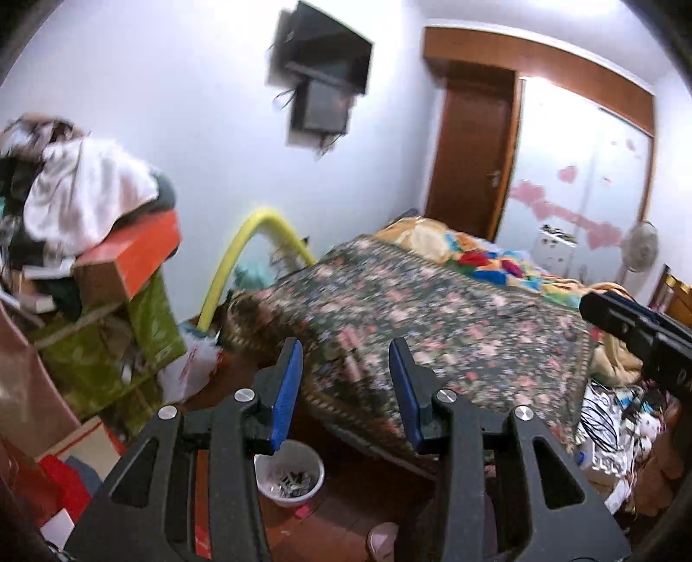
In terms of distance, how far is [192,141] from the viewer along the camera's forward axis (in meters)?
0.81

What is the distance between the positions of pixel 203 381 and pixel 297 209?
103.7 centimetres

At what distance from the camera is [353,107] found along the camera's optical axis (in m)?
1.49

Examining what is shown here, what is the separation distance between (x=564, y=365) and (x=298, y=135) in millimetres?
1518

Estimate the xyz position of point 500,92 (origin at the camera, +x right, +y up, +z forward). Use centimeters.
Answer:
(171.9, 207.7, 204.0)

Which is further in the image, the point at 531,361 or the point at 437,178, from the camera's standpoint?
the point at 437,178

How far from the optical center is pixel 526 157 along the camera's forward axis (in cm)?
175.1

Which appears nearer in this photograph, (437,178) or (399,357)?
(399,357)

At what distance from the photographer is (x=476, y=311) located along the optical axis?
0.76 meters

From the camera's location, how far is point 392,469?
0.70 metres

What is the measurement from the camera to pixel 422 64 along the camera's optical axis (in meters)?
1.94

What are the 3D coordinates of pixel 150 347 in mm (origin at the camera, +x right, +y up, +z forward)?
(-494, -174, 521)

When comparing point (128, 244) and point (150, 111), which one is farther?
point (150, 111)

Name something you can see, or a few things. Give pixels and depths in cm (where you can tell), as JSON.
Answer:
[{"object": "wooden floor", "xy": [346, 509]}, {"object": "floral-covered bed", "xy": [432, 320], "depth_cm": 70.3}, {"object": "white trash bin", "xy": [288, 478], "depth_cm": 61.5}]

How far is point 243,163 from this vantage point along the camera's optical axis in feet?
3.48

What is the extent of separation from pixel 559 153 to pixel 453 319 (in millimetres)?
2121

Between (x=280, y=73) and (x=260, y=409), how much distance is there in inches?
54.57

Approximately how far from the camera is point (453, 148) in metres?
2.64
